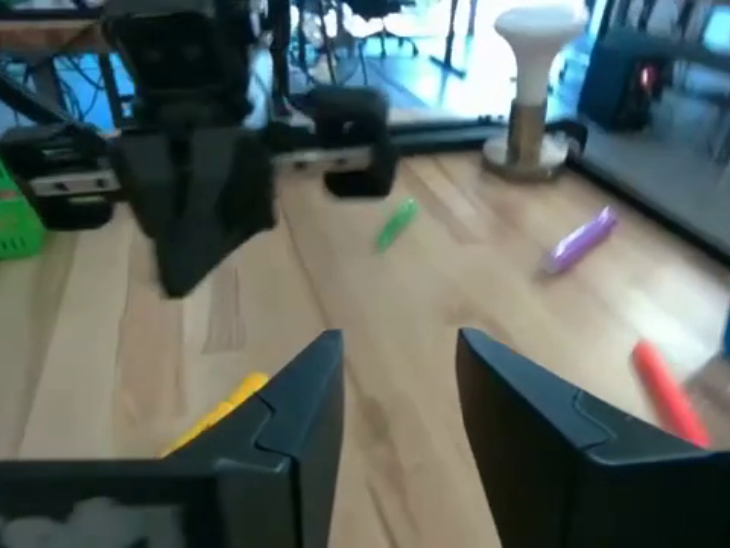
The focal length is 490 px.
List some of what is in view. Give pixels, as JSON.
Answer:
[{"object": "yellow marker", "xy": [221, 410]}]

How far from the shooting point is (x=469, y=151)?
0.64 metres

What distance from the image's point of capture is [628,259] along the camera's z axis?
1.444 feet

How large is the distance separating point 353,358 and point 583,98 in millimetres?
3461

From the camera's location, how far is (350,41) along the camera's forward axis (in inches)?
140.80

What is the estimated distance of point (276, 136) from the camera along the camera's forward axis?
0.811 feet

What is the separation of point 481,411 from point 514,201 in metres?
0.47

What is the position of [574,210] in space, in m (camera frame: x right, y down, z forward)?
(0.216, -0.065, 0.511)

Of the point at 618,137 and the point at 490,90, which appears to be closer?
the point at 618,137

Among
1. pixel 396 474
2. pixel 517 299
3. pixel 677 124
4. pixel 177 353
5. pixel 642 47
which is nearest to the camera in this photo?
pixel 396 474

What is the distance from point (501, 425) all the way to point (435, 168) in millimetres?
532

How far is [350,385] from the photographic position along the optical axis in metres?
0.31

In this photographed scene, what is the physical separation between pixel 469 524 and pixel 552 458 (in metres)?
0.21

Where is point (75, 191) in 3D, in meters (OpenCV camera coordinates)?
(-0.146, -0.042, 0.247)

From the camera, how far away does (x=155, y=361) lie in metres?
0.32

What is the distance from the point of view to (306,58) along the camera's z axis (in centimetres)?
347.8

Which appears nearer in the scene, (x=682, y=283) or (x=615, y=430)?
(x=615, y=430)

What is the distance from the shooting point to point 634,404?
1.003 feet
